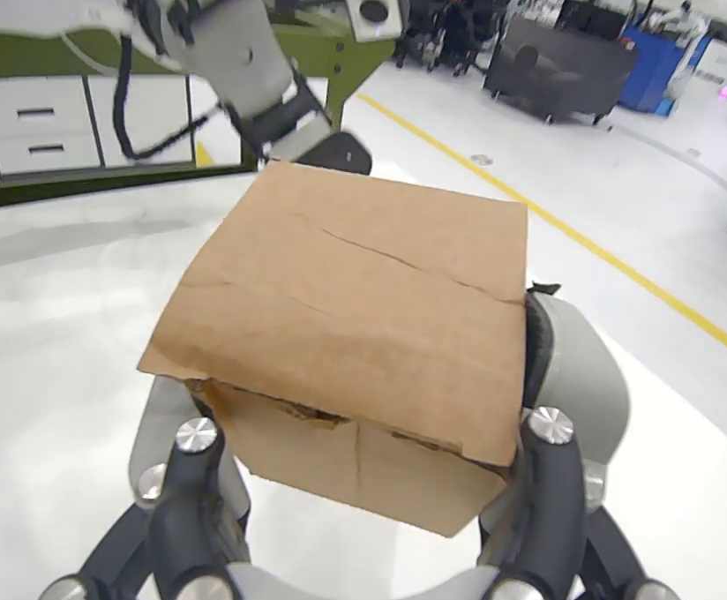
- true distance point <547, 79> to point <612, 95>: 22.8 in
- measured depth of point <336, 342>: 3.5 in
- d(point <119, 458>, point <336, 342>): 10.5 in
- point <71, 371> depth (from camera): 12.7 in
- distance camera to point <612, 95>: 139.1 in
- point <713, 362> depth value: 58.2 in
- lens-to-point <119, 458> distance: 10.9 in
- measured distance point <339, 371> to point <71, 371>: 12.9 in
